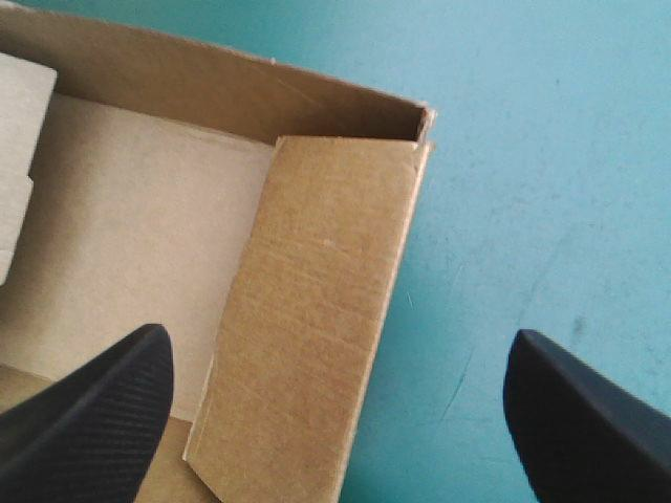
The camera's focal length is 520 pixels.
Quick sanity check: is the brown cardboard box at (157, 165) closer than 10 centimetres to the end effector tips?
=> no
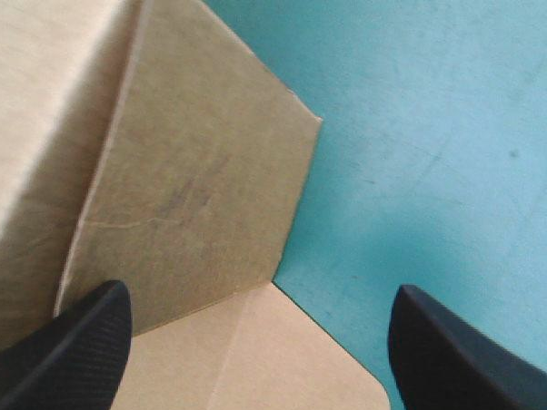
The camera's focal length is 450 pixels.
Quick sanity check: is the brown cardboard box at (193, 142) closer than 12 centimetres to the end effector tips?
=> yes
